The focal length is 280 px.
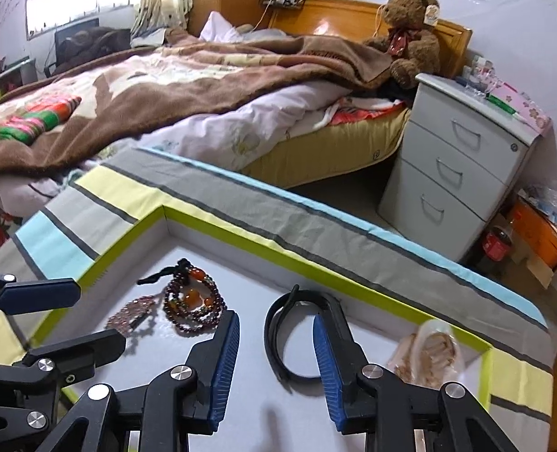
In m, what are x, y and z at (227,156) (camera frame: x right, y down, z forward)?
(-0.100, -0.139, 0.540)

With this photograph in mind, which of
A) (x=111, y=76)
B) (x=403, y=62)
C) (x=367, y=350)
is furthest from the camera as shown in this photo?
(x=111, y=76)

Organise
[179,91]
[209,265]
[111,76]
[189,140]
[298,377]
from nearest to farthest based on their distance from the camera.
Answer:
1. [298,377]
2. [209,265]
3. [189,140]
4. [179,91]
5. [111,76]

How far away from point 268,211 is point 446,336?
18.6cm

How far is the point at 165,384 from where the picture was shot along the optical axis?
2.62 inches

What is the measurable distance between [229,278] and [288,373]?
0.086 meters

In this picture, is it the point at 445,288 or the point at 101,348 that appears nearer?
the point at 101,348

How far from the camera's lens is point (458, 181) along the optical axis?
724mm

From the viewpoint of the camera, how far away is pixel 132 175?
11.77 inches

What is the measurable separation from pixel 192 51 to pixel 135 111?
93.4 centimetres

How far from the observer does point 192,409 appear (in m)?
0.063

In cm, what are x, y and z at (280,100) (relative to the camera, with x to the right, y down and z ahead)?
(0.5, -29.6, 61.5)

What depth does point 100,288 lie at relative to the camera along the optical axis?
172 mm

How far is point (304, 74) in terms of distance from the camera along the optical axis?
0.680 meters

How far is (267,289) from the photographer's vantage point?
20.0 cm

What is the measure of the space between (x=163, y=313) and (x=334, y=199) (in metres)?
0.953

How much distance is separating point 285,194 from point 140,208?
149 mm

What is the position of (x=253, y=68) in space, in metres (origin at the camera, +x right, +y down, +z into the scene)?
(-0.085, -0.552, 0.863)

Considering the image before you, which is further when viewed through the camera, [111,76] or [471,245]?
[111,76]

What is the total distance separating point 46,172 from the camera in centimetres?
38.9

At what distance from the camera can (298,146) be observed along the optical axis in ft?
2.300

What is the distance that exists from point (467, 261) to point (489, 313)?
0.820m

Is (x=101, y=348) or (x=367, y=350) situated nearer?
(x=101, y=348)
